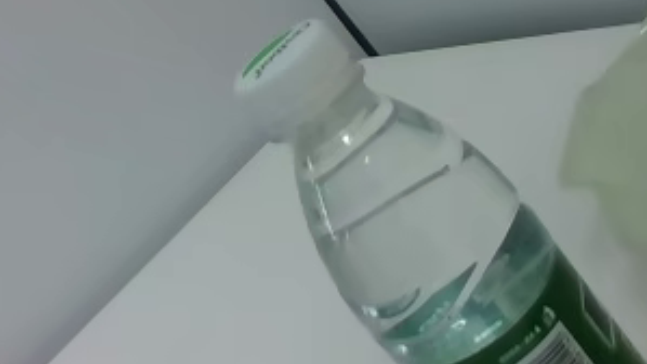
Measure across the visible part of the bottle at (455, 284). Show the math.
Real size ~ 5.7 cm
Endpoints: (382, 344), (537, 219)
Apparent size = sqrt((537 - 382)**2 + (344 - 219)**2) = 199 px
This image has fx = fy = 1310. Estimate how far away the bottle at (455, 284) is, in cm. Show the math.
Depth = focal length * real size / apparent size = 1310 * 5.7 / 199 = 37.5 cm
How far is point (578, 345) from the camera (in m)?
0.37
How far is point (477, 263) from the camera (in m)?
0.36
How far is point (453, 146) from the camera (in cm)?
37.1
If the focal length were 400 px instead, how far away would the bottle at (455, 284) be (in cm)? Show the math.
Depth = focal length * real size / apparent size = 400 * 5.7 / 199 = 11.5 cm
